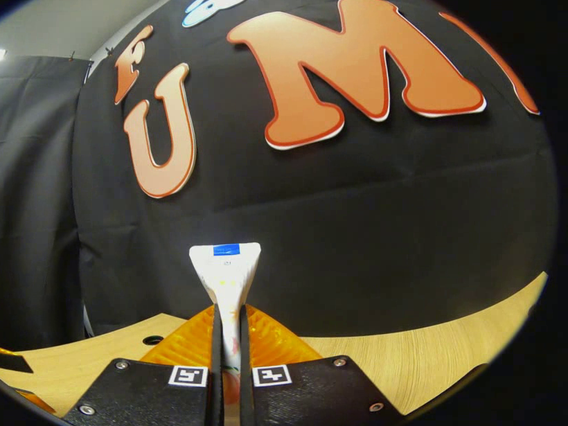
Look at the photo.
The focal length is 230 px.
Please estimate how far the point at (60, 162) lies from the point at (393, 168). (in inches)
37.5
depth of the point at (67, 154)
(in inches)
19.5
Estimate how far from the lens the point at (376, 193) is. (in inches)
10.7
